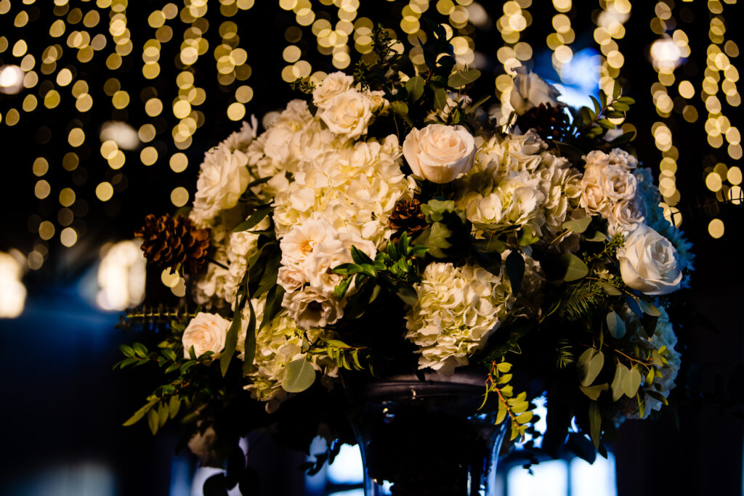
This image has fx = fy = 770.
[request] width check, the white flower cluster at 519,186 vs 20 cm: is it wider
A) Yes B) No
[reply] B) No
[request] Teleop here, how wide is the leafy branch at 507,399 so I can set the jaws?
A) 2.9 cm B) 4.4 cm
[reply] B) 4.4 cm
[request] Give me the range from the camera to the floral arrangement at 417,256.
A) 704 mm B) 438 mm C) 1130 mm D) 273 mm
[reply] A) 704 mm
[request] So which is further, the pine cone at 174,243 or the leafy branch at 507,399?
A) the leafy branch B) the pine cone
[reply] B) the pine cone
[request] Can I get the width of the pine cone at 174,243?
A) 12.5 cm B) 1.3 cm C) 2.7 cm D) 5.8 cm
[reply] D) 5.8 cm
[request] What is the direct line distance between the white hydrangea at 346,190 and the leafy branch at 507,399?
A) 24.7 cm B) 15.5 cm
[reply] A) 24.7 cm
